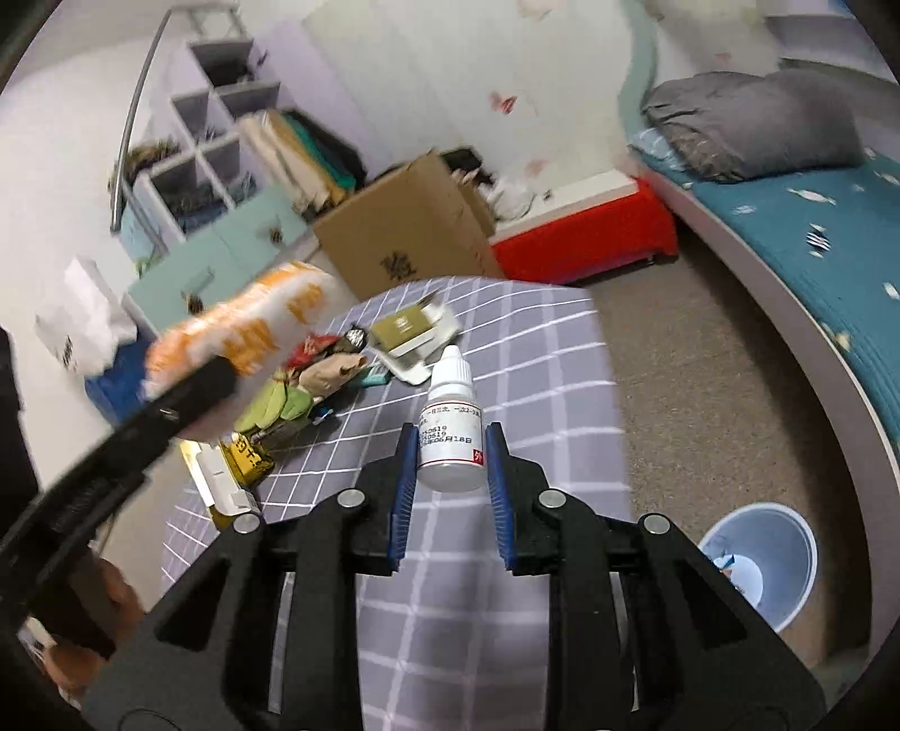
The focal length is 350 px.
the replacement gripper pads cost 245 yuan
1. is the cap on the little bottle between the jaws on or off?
The cap is on the bottle.
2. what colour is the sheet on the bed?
The bed sheet is teal.
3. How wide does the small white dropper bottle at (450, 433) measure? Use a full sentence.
The physical width of the small white dropper bottle at (450, 433) comes out to 2.3 cm.
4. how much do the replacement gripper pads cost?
245 yuan
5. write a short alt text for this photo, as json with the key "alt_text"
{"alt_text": "a gripper holding a small bottle over a checked tablecloth in a cluttered bedroom"}
